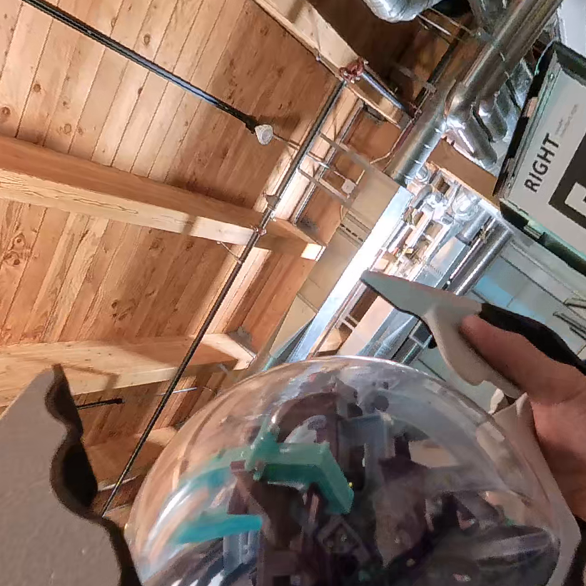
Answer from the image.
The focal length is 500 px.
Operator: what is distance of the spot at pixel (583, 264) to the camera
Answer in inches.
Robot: 27.5 in
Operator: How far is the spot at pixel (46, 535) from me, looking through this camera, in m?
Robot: 0.075 m
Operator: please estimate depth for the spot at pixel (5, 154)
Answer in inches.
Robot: 97.9 in
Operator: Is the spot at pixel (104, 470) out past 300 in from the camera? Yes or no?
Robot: No
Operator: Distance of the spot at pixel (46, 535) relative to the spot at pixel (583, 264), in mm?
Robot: 774 mm
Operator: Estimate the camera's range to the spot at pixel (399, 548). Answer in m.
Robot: 0.123 m
